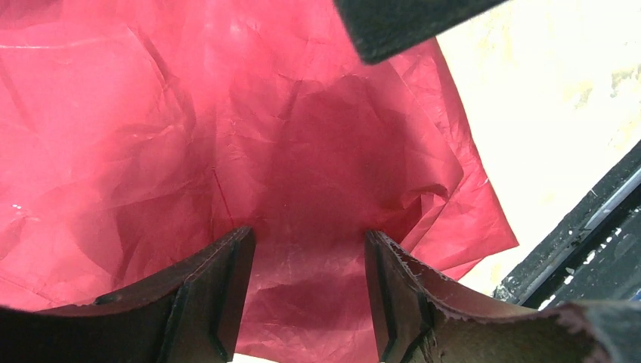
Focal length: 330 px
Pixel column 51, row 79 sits 11.0 cm from the camera.
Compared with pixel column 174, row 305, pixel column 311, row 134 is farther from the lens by 7.4 cm.
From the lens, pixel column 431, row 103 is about 15.4 cm away.
